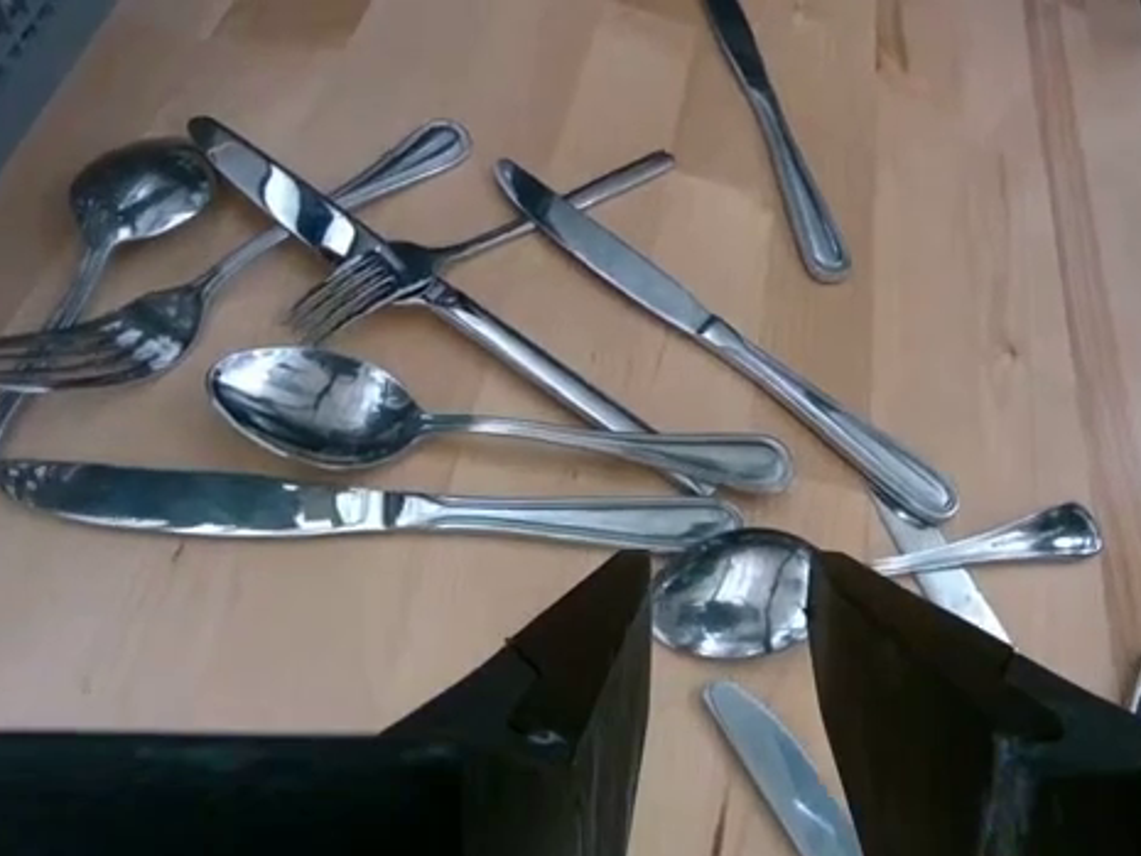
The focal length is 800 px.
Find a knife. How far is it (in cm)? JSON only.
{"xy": [165, 501], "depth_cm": 22.2}
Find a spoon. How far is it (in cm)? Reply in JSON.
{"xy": [317, 403], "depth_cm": 23.1}
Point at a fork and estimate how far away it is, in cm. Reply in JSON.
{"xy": [111, 351], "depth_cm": 23.6}
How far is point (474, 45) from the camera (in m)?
0.34
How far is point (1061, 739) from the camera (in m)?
0.06
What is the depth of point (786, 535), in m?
0.26
